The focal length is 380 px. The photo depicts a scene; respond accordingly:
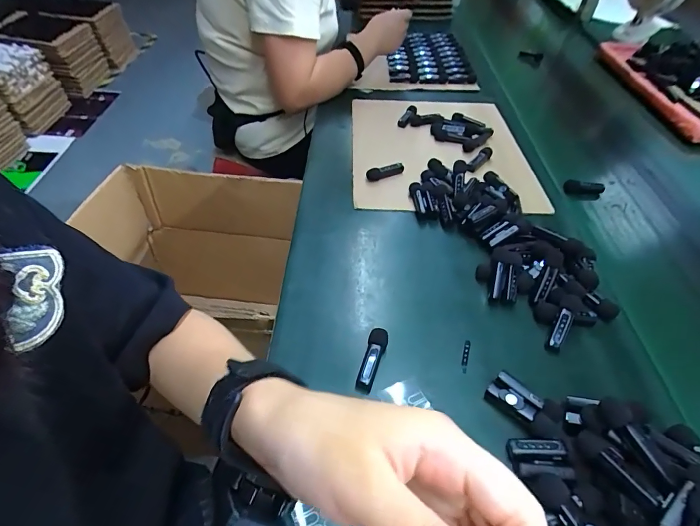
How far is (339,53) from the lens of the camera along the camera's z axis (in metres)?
0.79

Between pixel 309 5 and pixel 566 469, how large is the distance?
76.6cm

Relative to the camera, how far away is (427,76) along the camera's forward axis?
875 mm

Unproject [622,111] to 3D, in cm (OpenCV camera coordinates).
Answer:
(77.0, -42.8, 107.3)

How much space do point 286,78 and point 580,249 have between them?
629mm

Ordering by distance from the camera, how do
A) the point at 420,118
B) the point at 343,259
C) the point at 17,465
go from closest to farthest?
the point at 17,465, the point at 343,259, the point at 420,118

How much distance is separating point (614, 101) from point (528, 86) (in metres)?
0.24

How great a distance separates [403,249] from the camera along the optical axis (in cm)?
50.8

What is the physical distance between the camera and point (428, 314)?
443mm

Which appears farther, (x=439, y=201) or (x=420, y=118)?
(x=420, y=118)

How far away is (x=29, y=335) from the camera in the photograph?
20.2cm

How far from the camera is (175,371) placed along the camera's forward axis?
0.27 metres

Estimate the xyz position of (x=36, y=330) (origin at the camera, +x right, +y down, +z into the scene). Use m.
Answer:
(-0.169, 0.037, 0.206)

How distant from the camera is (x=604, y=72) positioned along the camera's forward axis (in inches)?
41.25

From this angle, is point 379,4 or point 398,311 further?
point 379,4

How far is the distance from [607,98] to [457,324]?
41.04 inches

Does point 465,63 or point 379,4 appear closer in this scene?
point 465,63

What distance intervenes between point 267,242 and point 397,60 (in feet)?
1.79

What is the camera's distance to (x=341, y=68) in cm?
81.1

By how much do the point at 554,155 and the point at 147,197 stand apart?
1224mm

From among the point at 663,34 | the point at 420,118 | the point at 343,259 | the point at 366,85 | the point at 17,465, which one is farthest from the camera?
the point at 663,34

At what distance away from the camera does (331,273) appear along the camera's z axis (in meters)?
0.47

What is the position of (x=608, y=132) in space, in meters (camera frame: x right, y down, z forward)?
(0.763, -0.383, 1.122)
